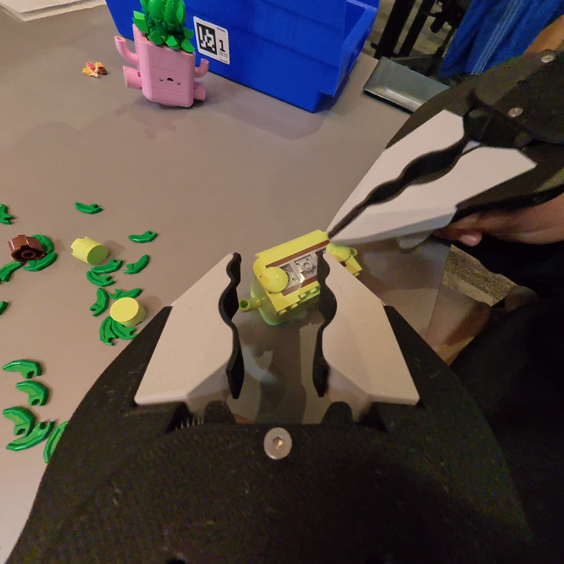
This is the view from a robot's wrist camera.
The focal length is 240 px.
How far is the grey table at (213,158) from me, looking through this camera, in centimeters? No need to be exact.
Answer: about 23 centimeters
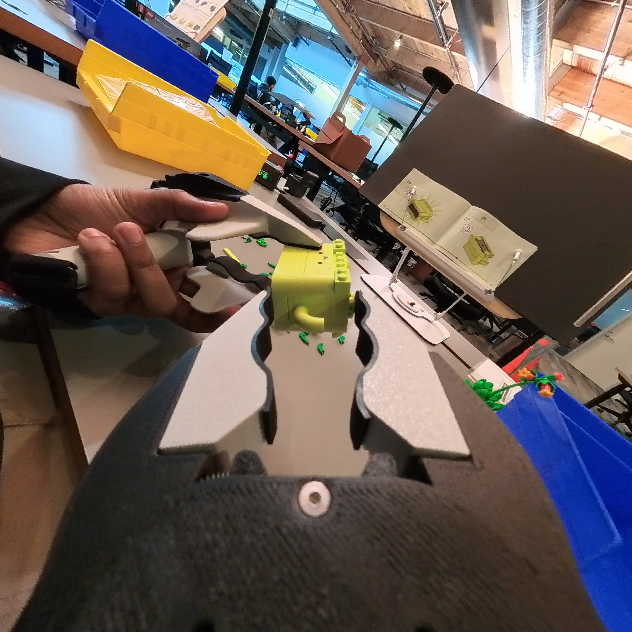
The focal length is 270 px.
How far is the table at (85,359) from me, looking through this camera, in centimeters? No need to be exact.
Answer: about 18 centimeters
